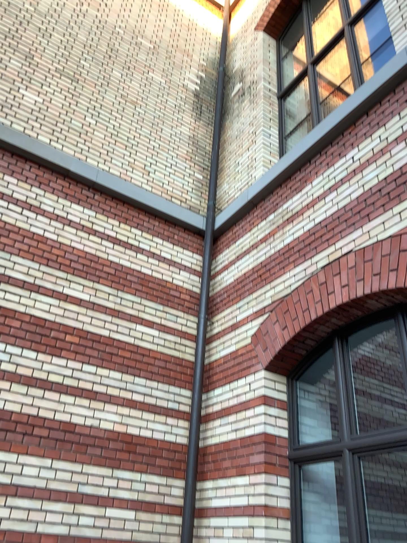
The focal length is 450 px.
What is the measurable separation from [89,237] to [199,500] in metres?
2.55

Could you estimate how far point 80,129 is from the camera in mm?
4930

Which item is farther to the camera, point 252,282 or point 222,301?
point 222,301

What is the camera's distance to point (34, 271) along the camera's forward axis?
3.93 meters

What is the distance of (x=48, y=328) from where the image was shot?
150 inches

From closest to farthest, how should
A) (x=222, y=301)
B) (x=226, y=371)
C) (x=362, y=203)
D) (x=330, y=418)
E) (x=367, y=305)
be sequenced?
1. (x=367, y=305)
2. (x=362, y=203)
3. (x=330, y=418)
4. (x=226, y=371)
5. (x=222, y=301)

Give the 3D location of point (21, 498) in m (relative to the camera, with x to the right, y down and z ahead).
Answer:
(-1.28, 1.64, 3.19)

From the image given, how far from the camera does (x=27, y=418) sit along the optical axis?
344cm

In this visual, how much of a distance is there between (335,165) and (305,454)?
2.29 meters

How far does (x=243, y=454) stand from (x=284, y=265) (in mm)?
1582

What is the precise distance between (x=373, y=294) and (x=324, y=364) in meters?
1.15

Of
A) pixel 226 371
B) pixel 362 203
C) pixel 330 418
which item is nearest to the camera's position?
pixel 362 203

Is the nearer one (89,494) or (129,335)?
(89,494)

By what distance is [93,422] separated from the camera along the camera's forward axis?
3.71 meters

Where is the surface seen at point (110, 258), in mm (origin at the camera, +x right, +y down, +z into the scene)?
(-907, -70, 4434)

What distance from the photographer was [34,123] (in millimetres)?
4637

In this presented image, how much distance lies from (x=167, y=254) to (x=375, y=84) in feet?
8.29

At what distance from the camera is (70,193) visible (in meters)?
4.47

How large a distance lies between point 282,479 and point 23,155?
3.66 metres

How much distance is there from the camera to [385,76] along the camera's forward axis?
3.51 meters

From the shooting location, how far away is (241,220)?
4.92 m

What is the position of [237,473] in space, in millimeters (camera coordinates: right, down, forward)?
(270, 1607, 3512)
